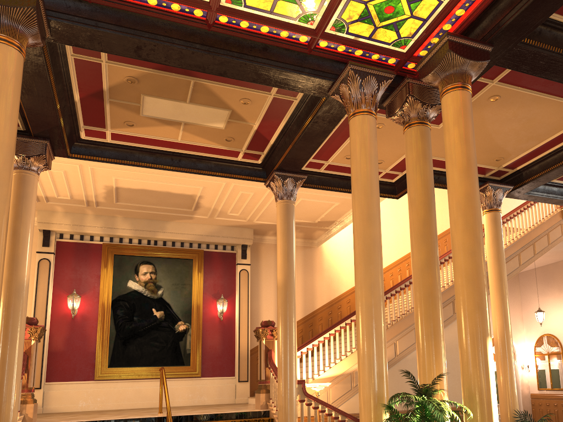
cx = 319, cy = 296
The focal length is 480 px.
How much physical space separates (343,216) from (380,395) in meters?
7.89

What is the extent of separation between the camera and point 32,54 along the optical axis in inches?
218

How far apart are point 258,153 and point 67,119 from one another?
121 inches

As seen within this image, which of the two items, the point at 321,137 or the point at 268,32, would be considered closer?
the point at 268,32

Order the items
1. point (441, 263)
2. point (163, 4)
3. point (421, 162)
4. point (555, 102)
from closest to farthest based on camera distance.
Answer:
point (163, 4)
point (421, 162)
point (555, 102)
point (441, 263)

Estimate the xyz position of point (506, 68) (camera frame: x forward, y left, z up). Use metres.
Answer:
(6.60, -2.54, 3.14)

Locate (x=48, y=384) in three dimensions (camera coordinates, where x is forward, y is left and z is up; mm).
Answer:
(11248, 6336, -2090)

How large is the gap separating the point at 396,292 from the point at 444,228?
662 centimetres

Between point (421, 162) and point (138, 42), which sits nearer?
point (138, 42)

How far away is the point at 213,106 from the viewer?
7.24 m

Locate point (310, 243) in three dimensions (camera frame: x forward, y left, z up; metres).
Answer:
(14.68, 0.28, 1.61)

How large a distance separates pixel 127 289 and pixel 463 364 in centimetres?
967

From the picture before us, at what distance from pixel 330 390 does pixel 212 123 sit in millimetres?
5697

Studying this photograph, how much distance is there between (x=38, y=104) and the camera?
21.4 feet

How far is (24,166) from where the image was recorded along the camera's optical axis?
7329 mm

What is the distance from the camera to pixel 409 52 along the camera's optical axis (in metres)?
6.13

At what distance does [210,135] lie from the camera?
809 centimetres

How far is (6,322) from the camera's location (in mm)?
6915

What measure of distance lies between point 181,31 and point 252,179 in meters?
3.84

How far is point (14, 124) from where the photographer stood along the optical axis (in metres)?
4.57

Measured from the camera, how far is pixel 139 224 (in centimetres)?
1227

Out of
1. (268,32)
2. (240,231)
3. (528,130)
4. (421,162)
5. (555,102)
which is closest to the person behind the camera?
(268,32)

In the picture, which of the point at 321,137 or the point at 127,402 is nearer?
the point at 321,137
